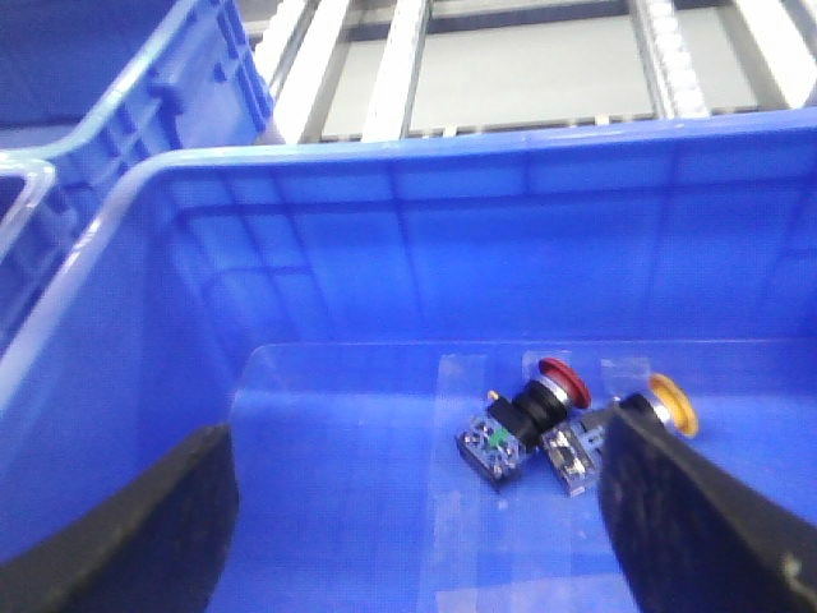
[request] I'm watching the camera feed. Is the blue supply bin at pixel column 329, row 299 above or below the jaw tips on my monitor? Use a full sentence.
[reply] In the 2D image, the blue supply bin at pixel column 329, row 299 is above the jaw tips.
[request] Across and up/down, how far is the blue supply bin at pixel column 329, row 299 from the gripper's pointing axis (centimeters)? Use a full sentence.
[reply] The in-plane displacement from the gripper axis to the blue supply bin at pixel column 329, row 299 amounts to 5.4 centimeters left and 7.7 centimeters down.
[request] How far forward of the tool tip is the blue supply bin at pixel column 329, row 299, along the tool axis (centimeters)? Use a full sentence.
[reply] Along the gripper's pointing direction, the blue supply bin at pixel column 329, row 299 lies ahead of the fingertips by 28.3 centimeters.
